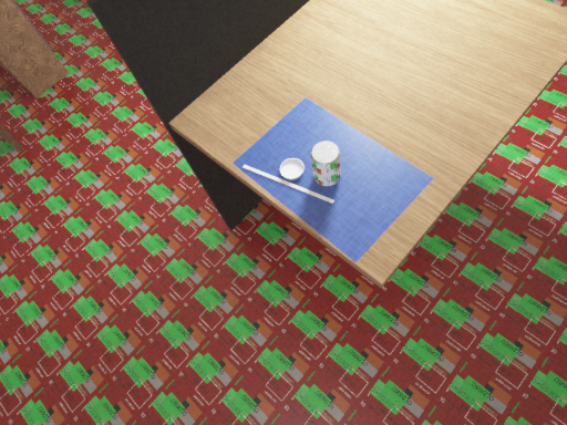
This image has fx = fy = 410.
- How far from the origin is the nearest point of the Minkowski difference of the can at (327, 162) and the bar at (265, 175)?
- Approx. 2.6cm.
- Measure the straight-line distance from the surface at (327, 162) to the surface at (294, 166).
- Approx. 15.7cm.
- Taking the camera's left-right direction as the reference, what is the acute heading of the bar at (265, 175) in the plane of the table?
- Approx. 29 degrees.
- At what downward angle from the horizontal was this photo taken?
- Approx. 61 degrees.
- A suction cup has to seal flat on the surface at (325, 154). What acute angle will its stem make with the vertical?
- Approx. 0 degrees.
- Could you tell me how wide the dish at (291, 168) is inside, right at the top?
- Approx. 6.3cm.
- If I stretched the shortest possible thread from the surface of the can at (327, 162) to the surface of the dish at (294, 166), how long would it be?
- Approx. 2.8cm.
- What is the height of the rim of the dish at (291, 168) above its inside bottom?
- Approx. 1.0cm.
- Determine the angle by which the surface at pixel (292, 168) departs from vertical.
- Approx. 90 degrees.
